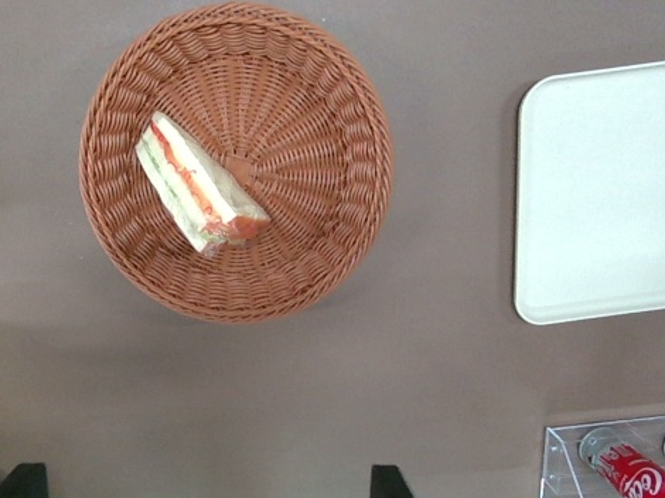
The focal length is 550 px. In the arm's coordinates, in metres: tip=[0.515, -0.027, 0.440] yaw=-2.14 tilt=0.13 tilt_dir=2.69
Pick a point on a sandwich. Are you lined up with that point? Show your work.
Sandwich: at (197, 183)
Where the gripper would land: (233, 227)
Error right in the picture ≈ -0.028 m
Error up in the picture ≈ 0.055 m
Picture right, in the arm's axes = (cos(yaw), sin(yaw)) = (cos(-2.14), sin(-2.14)) = (-0.539, -0.842)
Picture up, in the arm's axes = (-sin(yaw), cos(yaw)) = (0.842, -0.539)
Move = error right × picture right + error up × picture up = -0.028 × (-0.539, -0.842) + 0.055 × (0.842, -0.539) = (0.061, -0.006) m
New position = tip + move = (0.515, -0.027) + (0.061, -0.006) = (0.576, -0.033) m
Distance to move = √(0.061² + (-0.006)²) = 0.061 m
Lined up (within 0.02 m)? 0.061 ≥ 0.02, so no
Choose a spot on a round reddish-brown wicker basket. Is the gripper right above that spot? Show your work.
Round reddish-brown wicker basket: at (309, 136)
Where the gripper would land: (233, 227)
Error right in the picture ≈ 0.077 m
Error up in the picture ≈ 0.093 m
Picture right, in the arm's axes = (cos(yaw), sin(yaw)) = (cos(-2.14), sin(-2.14)) = (-0.539, -0.842)
Picture up, in the arm's axes = (-sin(yaw), cos(yaw)) = (0.842, -0.539)
Move = error right × picture right + error up × picture up = 0.077 × (-0.539, -0.842) + 0.093 × (0.842, -0.539) = (0.037, -0.115) m
New position = tip + move = (0.515, -0.027) + (0.037, -0.115) = (0.552, -0.142) m
Distance to move = √(0.037² + (-0.115)²) = 0.121 m
Lined up (within 0.02 m)? 0.121 ≥ 0.02, so no
